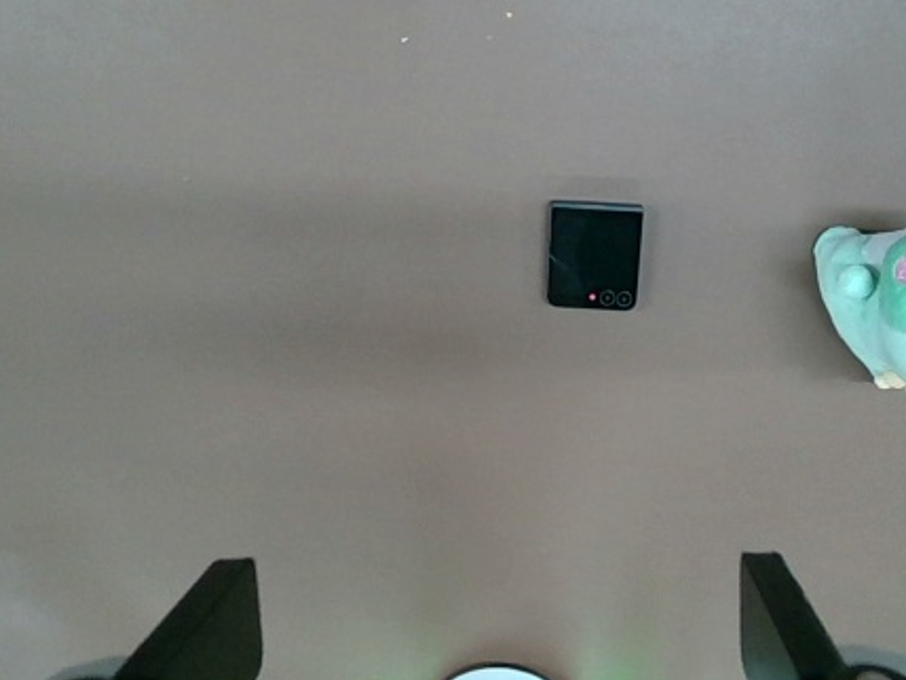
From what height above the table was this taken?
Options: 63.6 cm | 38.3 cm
63.6 cm
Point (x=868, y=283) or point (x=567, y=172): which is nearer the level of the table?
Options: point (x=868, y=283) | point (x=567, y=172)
point (x=567, y=172)
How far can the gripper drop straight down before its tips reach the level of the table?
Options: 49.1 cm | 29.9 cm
49.1 cm
